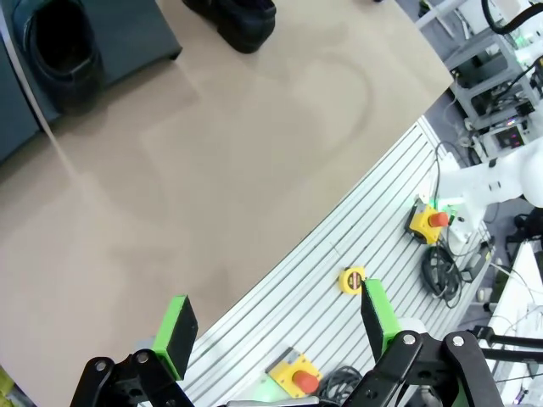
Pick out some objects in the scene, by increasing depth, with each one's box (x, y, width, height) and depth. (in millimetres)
1. black shoe: [12, 0, 92, 114], 262 mm
2. black shoe: [183, 0, 93, 53], 425 mm
3. black coiled cable: [316, 366, 46, 39], 598 mm
4. yellow tape measure: [338, 266, 28, 29], 645 mm
5. black coiled cable: [421, 242, 43, 67], 743 mm

